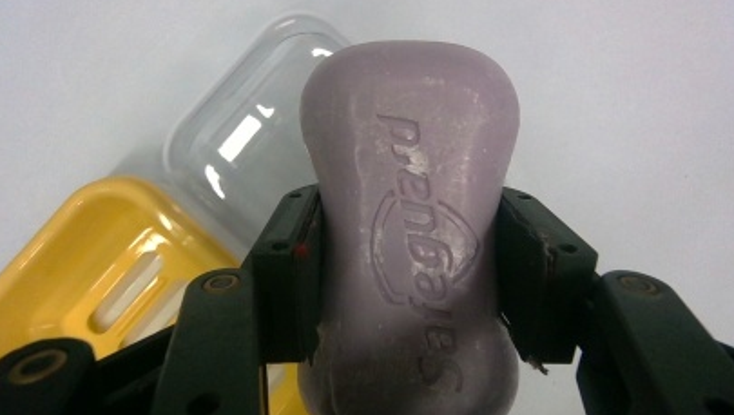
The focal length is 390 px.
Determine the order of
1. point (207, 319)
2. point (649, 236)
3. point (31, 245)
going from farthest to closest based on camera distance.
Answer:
point (649, 236), point (31, 245), point (207, 319)

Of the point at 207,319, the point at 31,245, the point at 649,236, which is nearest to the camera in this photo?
the point at 207,319

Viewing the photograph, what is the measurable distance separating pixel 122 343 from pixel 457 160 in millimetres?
163

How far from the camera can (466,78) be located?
8.4cm

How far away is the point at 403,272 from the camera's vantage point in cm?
8.0

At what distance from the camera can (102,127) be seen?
17.8 centimetres

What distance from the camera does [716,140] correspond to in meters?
0.177

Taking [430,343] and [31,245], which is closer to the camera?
[430,343]

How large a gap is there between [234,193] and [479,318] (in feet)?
0.427

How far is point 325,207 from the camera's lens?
90mm

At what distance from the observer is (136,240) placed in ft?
0.543

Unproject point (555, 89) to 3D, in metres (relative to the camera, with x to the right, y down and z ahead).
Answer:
(0.086, -0.054, 0.178)

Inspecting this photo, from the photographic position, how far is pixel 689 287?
6.91 inches

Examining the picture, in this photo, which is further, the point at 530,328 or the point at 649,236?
the point at 649,236

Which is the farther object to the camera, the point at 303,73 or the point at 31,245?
the point at 303,73

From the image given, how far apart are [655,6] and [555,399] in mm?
185

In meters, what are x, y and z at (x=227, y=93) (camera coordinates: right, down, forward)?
(-0.063, -0.052, 0.178)

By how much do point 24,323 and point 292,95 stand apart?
0.143 m

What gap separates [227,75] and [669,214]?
0.211 metres

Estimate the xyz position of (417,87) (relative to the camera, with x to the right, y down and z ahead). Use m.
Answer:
(0.011, -0.025, 0.083)

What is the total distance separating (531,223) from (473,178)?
15 millimetres

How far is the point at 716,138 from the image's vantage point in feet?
0.581

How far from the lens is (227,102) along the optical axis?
0.178 meters
